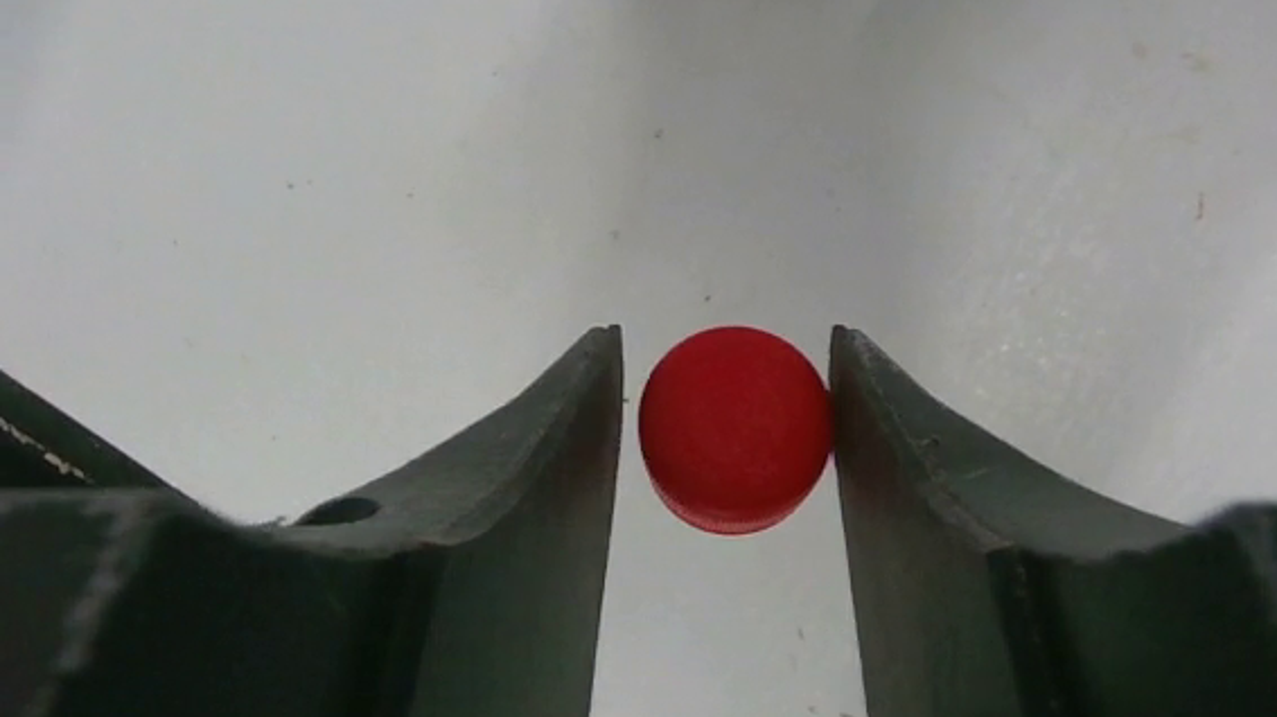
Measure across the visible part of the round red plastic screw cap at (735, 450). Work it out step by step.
Physical size: about 3.1 cm
Endpoints: (735, 328), (735, 533)
Size in pixels = 533 - 328 = 205 px
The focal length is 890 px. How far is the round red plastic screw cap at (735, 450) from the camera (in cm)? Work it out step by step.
Distance from the camera = focal length * physical size / size in pixels = 890 * 3.1 / 205 = 13.5 cm
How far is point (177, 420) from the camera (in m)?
0.26
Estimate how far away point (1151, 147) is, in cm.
19.7
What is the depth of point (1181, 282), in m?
0.20
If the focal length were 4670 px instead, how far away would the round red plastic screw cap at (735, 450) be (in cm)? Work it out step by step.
Distance from the camera = focal length * physical size / size in pixels = 4670 * 3.1 / 205 = 70.6 cm
